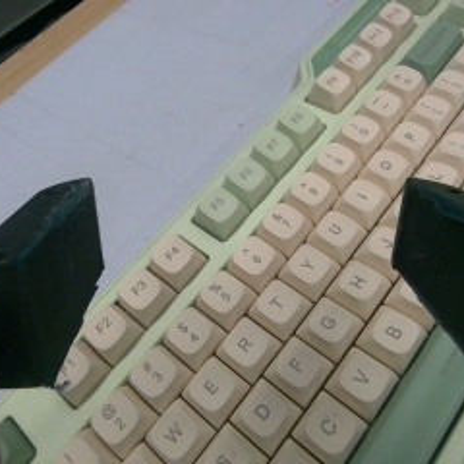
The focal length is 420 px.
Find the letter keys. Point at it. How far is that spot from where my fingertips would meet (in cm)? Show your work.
Where the fingertips would meet: at (245, 214), depth ≈ 10.8 cm
Letter keys: at (281, 306), depth ≈ 15.3 cm
Ahead = object depth - fingertip depth = 15.3 - 10.8 = 4.5 cm
Right of the fingertips ≈ 1.5 cm
Down from the fingertips ≈ 3.2 cm
Total distance = √(ahead² + right² + down²) = √(4.5² + 1.5² + 3.2²) = 5.7 cm
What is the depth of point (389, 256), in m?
0.155
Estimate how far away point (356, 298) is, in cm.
14.9
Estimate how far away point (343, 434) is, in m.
0.128
